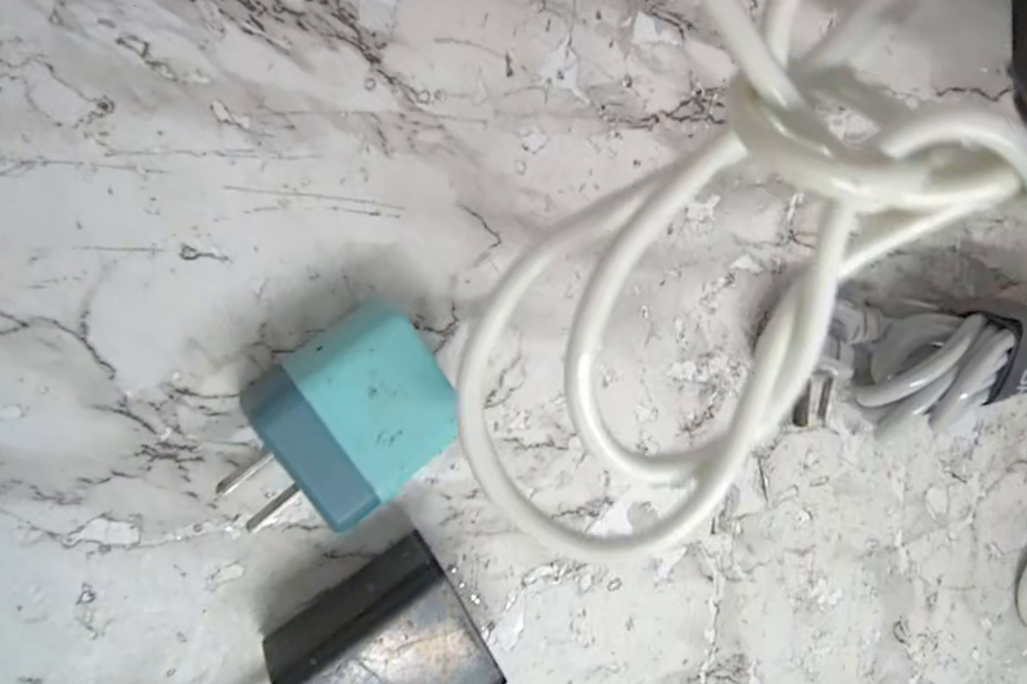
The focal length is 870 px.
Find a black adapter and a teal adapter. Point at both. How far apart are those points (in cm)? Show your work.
Black adapter: pixel (388, 662), depth ~ 23.8 cm
Teal adapter: pixel (355, 412), depth ~ 22.7 cm
Offset across the image ~ 6.7 cm
Depth offset = 23.8 - 22.7 = 1.1 cm
Straight-line distance = sqrt(offset across the image**2 + depth offset**2) = sqrt(6.7**2 + 1.1**2) = 6.8 cm
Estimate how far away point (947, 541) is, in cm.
39.0
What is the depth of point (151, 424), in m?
0.229
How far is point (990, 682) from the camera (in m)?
0.418
